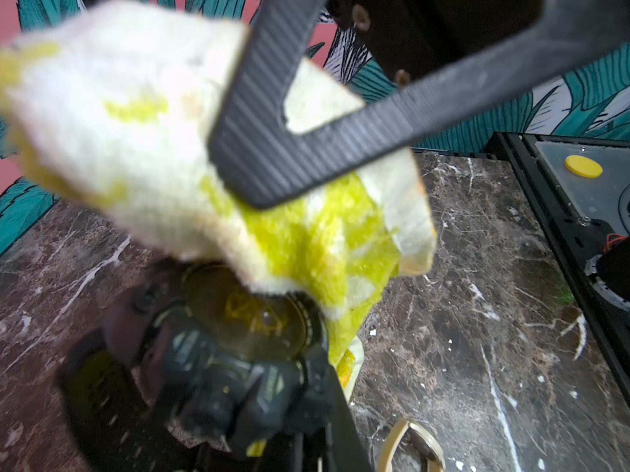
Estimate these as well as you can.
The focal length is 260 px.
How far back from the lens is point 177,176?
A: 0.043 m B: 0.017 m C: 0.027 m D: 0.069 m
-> A: 0.043 m
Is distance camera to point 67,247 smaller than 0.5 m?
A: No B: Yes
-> B: Yes
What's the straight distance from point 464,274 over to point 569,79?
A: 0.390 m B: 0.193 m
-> A: 0.390 m
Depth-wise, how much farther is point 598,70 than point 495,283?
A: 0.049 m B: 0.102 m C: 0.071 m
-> B: 0.102 m
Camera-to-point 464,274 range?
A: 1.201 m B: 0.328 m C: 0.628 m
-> B: 0.328 m
